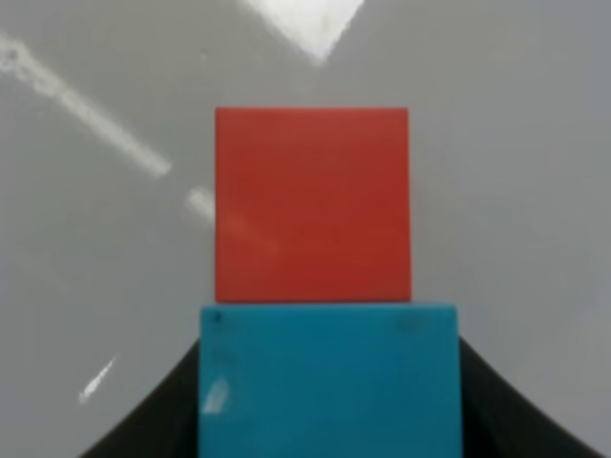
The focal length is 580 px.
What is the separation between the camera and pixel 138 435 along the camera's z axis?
0.329ft

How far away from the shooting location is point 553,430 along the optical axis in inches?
3.54

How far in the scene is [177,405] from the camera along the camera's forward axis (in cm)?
11.0

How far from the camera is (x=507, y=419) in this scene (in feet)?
0.346

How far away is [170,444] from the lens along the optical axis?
0.104 meters
